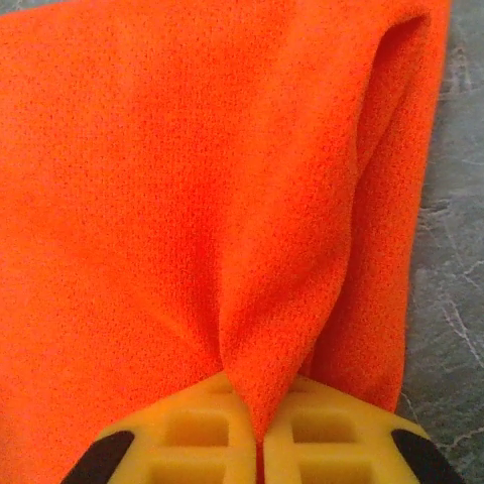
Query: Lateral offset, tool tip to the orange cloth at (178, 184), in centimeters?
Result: Should be 2.1 cm left.
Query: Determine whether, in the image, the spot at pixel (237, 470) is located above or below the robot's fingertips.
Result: The spot at pixel (237, 470) appears below the robot's fingertips in the image.
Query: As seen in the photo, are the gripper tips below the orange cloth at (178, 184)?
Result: Yes.
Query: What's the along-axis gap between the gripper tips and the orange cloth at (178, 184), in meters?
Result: It's 0.028 m.
